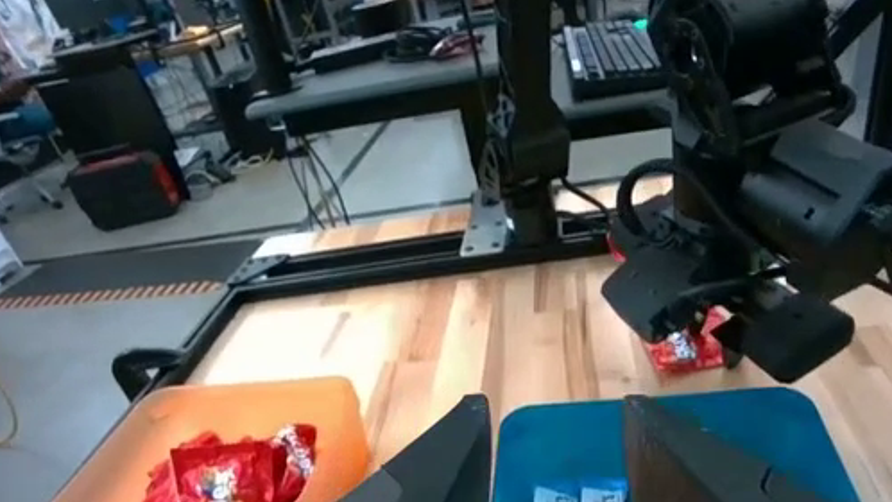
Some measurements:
Query: Which is closer, the orange tray at (242, 409) or the shiny red candy packet at (223, 474), to the gripper fingertips? Reply in plain English.
Result: Looks like the shiny red candy packet.
